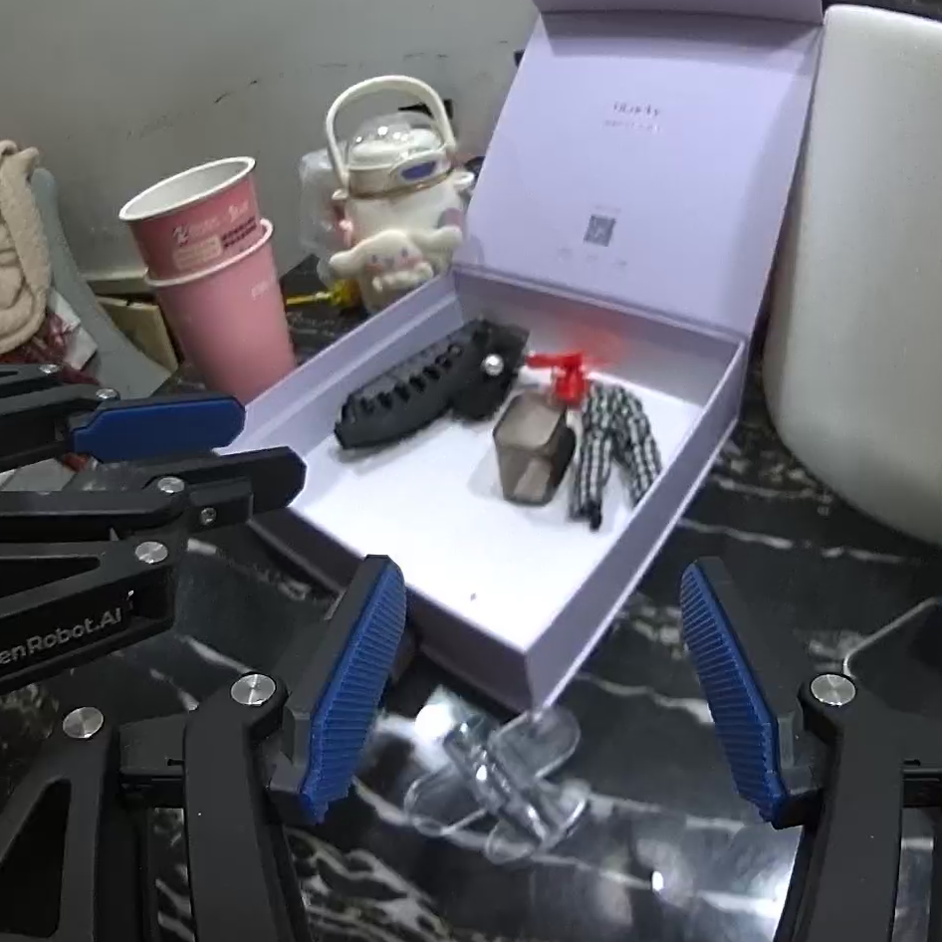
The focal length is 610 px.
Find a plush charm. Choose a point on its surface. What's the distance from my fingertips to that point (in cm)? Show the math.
Where the fingertips would meet: pixel (549, 574), depth ≈ 12.9 cm
Plush charm: pixel (386, 263), depth ≈ 41.4 cm
Forward = object depth - fingertip depth = 41.4 - 12.9 = 28.5 cm
Right of the fingertips ≈ -11.2 cm
Down from the fingertips ≈ -13.7 cm
Straight-line distance = sqrt(forward^2 + right^2 + down^2) = sqrt(28.5^2 + (-11.2)^2 + (-13.7)^2) = 33.5 cm
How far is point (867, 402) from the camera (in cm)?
28.3
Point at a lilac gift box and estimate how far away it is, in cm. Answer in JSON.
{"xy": [630, 200], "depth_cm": 37.2}
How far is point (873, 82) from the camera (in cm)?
22.4
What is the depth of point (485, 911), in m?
0.168
